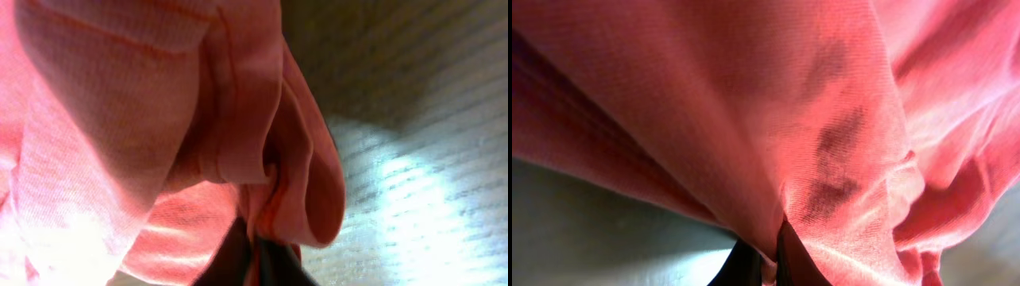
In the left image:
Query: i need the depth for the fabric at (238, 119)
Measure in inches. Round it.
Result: Measured from the camera, the fabric at (238, 119) is 3 inches away.
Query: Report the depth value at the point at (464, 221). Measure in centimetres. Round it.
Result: The point at (464, 221) sits 8 centimetres from the camera.
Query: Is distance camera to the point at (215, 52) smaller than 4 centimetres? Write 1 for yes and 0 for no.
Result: 0
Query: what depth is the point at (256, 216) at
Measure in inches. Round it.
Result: Along the camera's viewing axis, the point at (256, 216) is 3 inches out.
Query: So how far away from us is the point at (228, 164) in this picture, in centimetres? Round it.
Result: The point at (228, 164) has a depth from the camera of 7 centimetres.
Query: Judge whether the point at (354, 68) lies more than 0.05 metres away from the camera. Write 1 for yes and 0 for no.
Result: 1
